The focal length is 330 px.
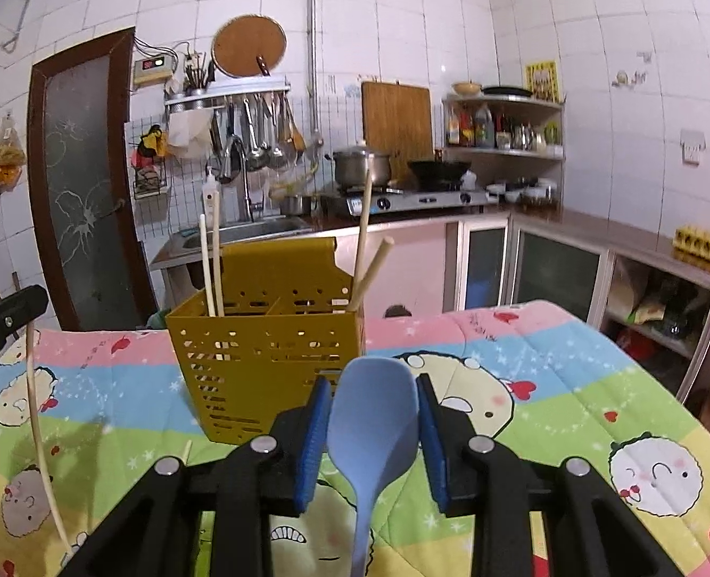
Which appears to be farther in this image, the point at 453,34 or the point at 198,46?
the point at 453,34

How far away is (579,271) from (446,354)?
3.710 feet

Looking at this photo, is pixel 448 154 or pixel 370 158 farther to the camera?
pixel 448 154

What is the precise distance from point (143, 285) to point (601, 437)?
1.774 meters

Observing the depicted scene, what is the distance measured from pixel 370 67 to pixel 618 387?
5.949 ft

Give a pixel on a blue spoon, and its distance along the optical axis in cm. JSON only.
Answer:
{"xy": [372, 417], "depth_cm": 10.0}

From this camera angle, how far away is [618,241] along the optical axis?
0.920 m

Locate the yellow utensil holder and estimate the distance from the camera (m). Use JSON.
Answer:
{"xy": [269, 369], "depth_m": 0.228}

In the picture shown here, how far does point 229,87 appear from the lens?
1223 mm

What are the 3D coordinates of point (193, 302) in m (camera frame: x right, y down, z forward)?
(-0.143, 0.012, 0.265)

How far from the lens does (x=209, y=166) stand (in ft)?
4.420

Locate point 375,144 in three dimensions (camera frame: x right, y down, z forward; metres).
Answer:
(0.103, -0.767, 1.628)

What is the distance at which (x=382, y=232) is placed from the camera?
123.9 centimetres

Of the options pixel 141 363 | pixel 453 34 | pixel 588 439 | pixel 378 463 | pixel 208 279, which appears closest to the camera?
pixel 378 463

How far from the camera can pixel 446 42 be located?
1585 mm

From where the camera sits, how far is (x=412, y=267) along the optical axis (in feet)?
4.493

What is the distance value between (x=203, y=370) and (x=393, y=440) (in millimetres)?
194

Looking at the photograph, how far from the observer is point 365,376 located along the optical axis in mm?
110

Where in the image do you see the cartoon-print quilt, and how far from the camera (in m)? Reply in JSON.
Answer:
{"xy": [583, 390], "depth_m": 0.263}

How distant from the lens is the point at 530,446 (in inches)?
8.62
